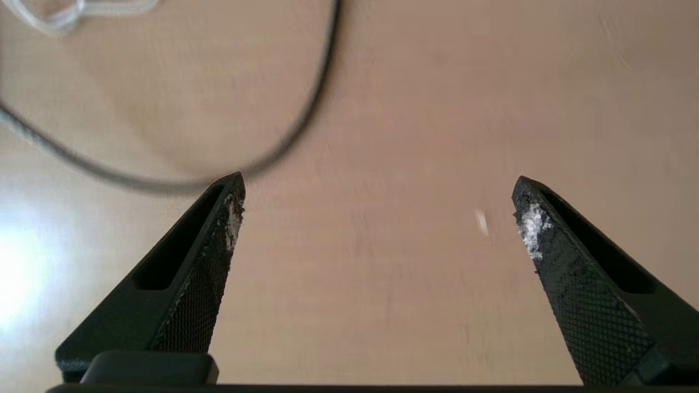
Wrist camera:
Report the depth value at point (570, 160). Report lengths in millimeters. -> In camera coordinates, point (570, 160) has a depth of 238 millimeters.
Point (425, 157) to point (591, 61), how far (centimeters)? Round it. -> distance from point (425, 157) to point (591, 61) is roughly 12 centimeters
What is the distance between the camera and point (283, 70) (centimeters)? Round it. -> The distance from the camera to point (283, 70) is 23 centimeters.
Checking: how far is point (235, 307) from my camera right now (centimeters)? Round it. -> Along the camera's viewing axis, point (235, 307) is 26 centimeters out.
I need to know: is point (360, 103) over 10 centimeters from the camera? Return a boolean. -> True
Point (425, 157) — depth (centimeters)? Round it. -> The camera is separated from point (425, 157) by 24 centimeters.
